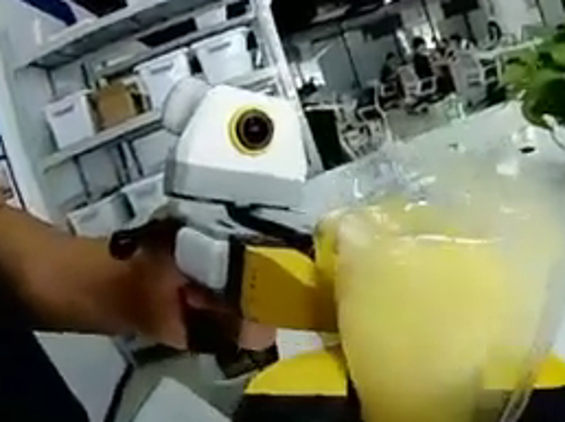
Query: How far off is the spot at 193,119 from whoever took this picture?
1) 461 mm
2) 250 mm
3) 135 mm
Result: 2
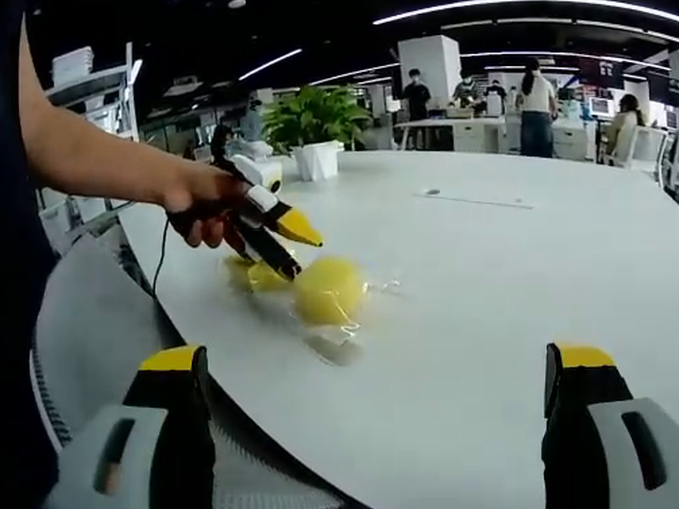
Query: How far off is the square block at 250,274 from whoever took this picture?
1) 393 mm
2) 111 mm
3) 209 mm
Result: 1
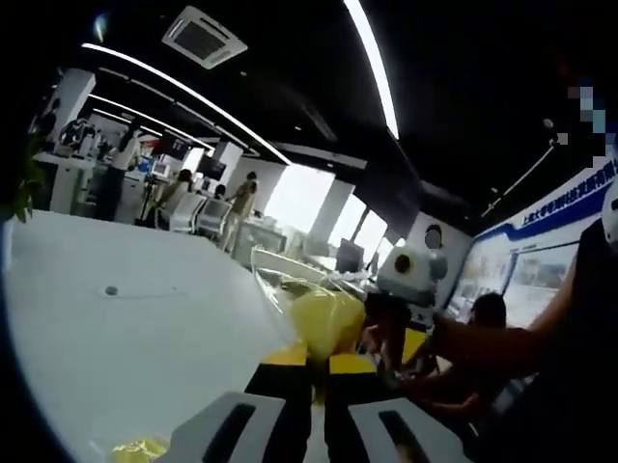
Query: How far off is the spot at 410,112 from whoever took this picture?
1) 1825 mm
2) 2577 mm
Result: 1
